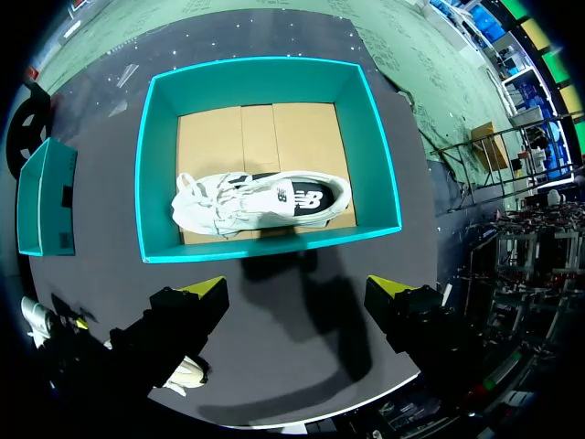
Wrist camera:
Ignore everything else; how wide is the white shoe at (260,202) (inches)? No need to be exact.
~3 inches
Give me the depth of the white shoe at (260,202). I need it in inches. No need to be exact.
~10 inches
